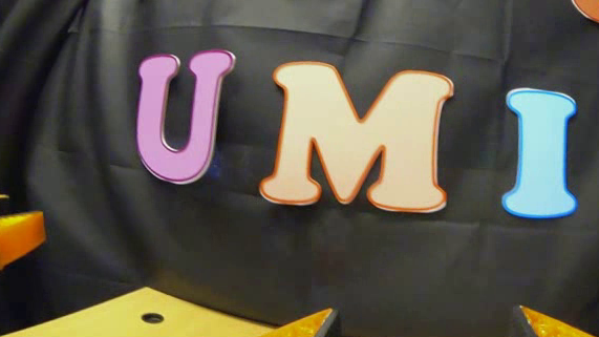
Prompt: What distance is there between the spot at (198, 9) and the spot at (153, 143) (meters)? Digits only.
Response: 0.346

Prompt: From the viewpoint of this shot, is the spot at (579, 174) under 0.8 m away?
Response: yes

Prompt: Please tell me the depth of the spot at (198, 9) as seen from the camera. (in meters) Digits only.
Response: 0.687

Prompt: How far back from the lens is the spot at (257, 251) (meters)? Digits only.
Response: 0.686

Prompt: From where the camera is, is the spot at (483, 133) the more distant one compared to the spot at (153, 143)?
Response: no

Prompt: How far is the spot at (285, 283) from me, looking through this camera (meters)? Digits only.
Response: 0.672

